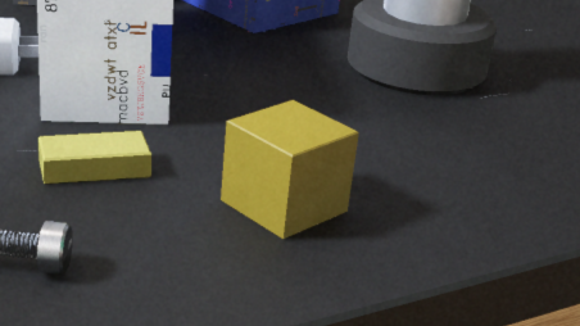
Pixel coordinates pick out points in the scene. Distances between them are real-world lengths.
I'd like to know the distance between point (325,207) and point (416,173). Answer: 0.068 m.
Depth to the block at (94,157), please. Answer: 0.409 m.
From the viewpoint of this shot, is point (139,7) under 0.2 m away? Reply YES or NO. Answer: NO.
Point (252,30) — depth? Answer: 0.596 m.
Less than 1 m between the lens and point (91,167)? Reply YES or NO. Answer: YES.
How far is it from point (135,21) over to the block at (94,157)? Answer: 0.073 m.
